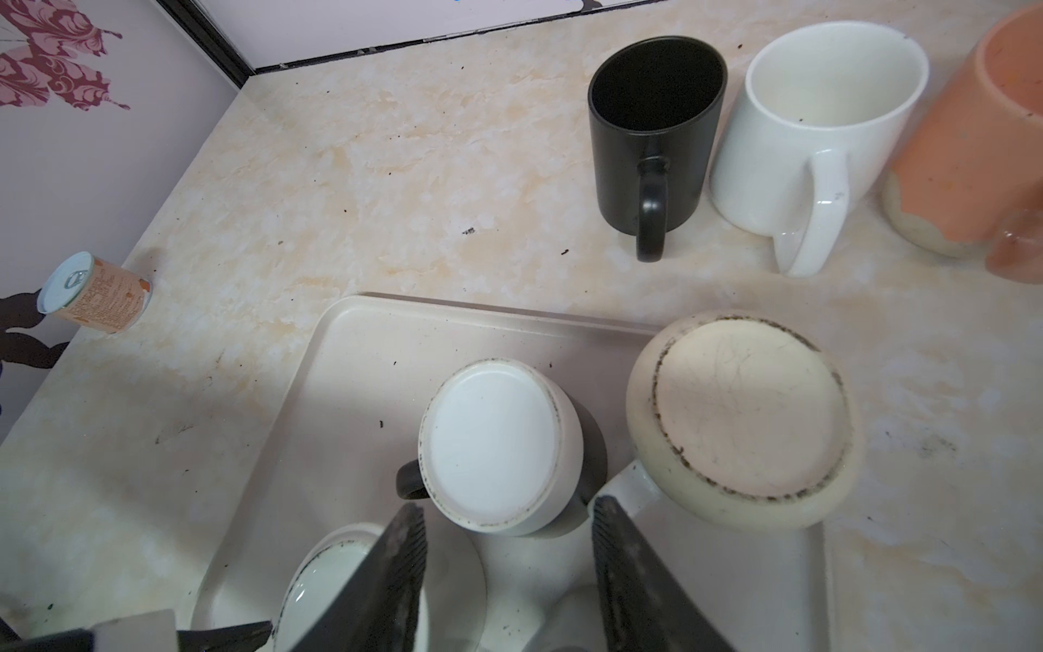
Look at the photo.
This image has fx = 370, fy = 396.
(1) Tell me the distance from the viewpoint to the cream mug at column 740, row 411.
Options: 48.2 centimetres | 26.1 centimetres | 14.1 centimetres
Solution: 14.1 centimetres
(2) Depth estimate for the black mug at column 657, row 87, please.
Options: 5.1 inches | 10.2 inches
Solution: 10.2 inches
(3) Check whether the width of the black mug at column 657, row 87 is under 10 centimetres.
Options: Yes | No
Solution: Yes
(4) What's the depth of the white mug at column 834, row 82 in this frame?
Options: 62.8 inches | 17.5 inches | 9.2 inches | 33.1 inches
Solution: 9.2 inches
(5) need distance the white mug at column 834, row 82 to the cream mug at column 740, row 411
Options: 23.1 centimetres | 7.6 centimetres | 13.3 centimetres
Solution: 23.1 centimetres
